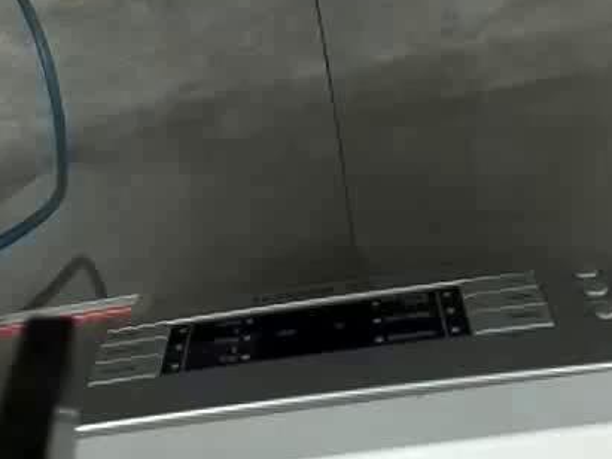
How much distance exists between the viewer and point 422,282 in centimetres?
48.1

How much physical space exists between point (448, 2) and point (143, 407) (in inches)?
33.42

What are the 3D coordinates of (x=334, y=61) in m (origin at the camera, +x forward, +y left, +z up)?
(1.179, -0.027, 0.178)

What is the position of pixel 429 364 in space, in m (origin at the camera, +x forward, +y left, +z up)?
(0.391, -0.042, -0.047)

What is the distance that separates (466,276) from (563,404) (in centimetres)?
12.7

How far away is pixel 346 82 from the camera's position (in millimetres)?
1183

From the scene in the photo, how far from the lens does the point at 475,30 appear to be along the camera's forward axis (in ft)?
3.830

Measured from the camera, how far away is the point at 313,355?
1.361 ft

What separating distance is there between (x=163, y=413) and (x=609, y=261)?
0.668 feet

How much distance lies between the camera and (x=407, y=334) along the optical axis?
1.380 feet

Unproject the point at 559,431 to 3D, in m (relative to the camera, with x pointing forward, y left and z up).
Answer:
(0.345, -0.076, -0.062)

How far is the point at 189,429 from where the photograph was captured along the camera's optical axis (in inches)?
14.62

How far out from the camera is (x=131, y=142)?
120.9 centimetres

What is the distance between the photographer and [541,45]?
1169mm

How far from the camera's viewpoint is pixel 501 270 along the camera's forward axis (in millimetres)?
479
